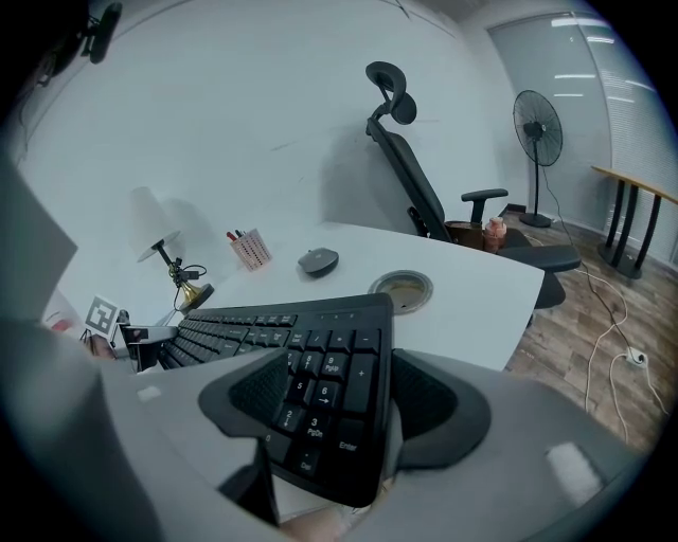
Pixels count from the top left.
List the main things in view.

Keyboard, mouse, lamp, pen holder, desk, office chair, fan, wooden table, cables, gripper

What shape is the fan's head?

Round

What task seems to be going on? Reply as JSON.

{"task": "gripping or moving a keyboard on a desk"}

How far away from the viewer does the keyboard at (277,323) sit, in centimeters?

It's roughly 13.0 cm from the lens.

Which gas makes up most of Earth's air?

Nitrogen

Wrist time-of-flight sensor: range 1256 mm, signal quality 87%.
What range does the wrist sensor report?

The wrist sensor reports a range of 1256 mm.

